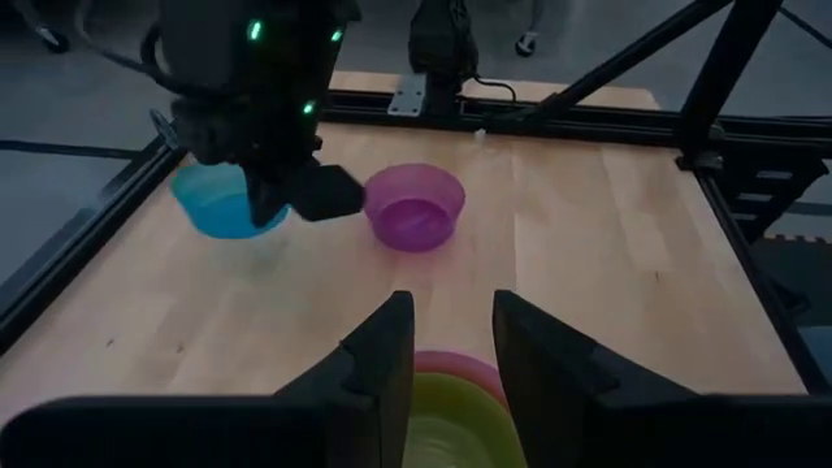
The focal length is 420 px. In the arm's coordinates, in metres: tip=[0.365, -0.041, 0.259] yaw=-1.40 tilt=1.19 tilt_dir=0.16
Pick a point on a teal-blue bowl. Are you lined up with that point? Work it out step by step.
Teal-blue bowl: at (224, 202)
Going straight down, the gripper lands: below the image
Error right in the image ≈ -0.200 m
Error up in the image ≈ 0.261 m
Image right, in the arm's axes = (cos(yaw), sin(yaw)) = (cos(-1.40), sin(-1.40)) = (0.170, -0.985)
Image up, in the arm's axes = (-sin(yaw), cos(yaw)) = (0.985, 0.170)
Move = error right × image right + error up × image up = -0.200 × (0.170, -0.985) + 0.261 × (0.985, 0.170) = (0.223, 0.241) m
Goal = tip + move = (0.365, -0.041) + (0.223, 0.241) = (0.588, 0.200) m
Distance to move = √(0.223² + 0.241²) = 0.328 m
Lined up (within 0.02 m)? 0.328 ≥ 0.02, so no
